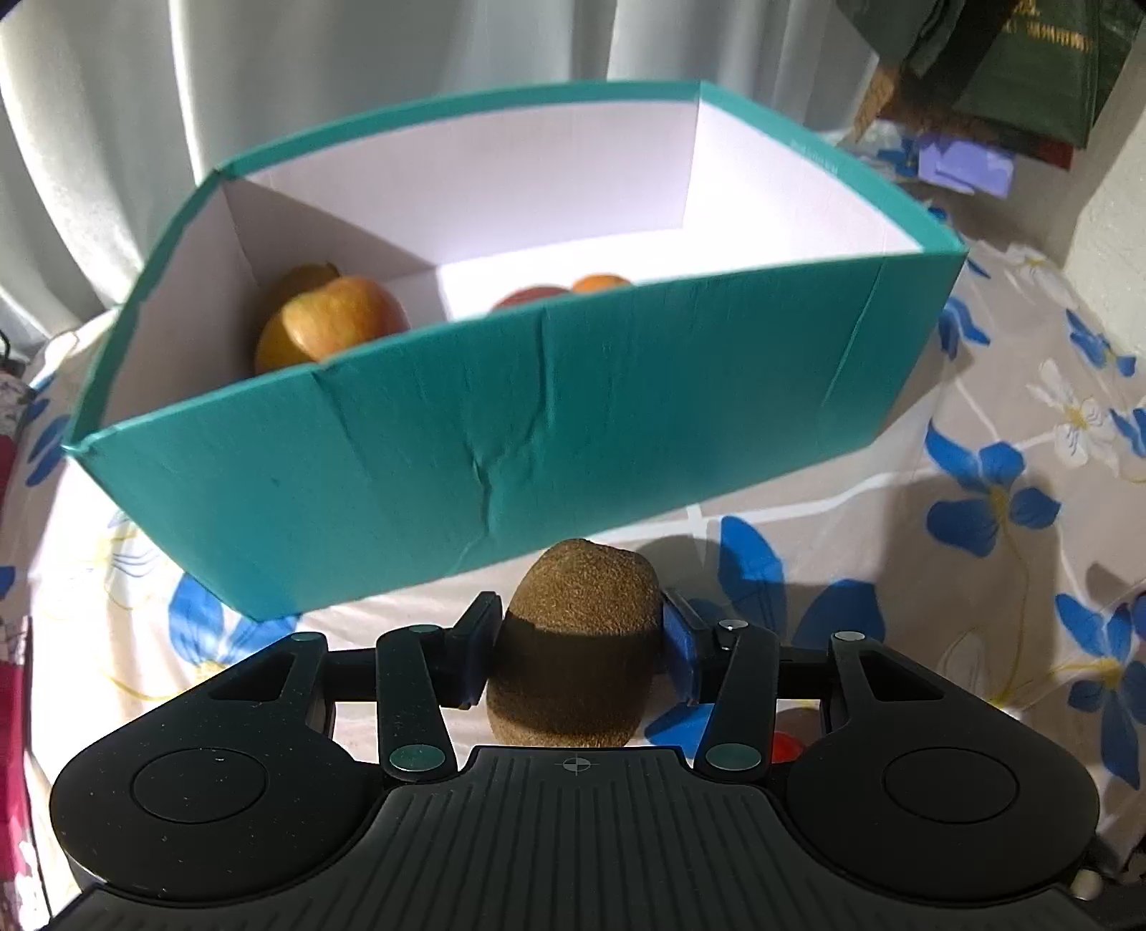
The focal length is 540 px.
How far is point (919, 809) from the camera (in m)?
0.04
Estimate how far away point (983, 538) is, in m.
0.19
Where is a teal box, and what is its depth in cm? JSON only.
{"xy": [501, 429], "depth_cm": 13.3}
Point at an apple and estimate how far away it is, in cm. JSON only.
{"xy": [332, 322], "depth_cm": 18.0}
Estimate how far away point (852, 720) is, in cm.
6.4
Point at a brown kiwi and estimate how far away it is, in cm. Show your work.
Location: (584, 594)
Endpoints: (500, 631), (656, 666)
Apparent span = sqrt((656 - 500)^2 + (666 - 631)^2) = 160 px
True span: about 3.8 cm
Distance = focal length * true span / apparent span = 540 * 3.8 / 160 = 12.8 cm
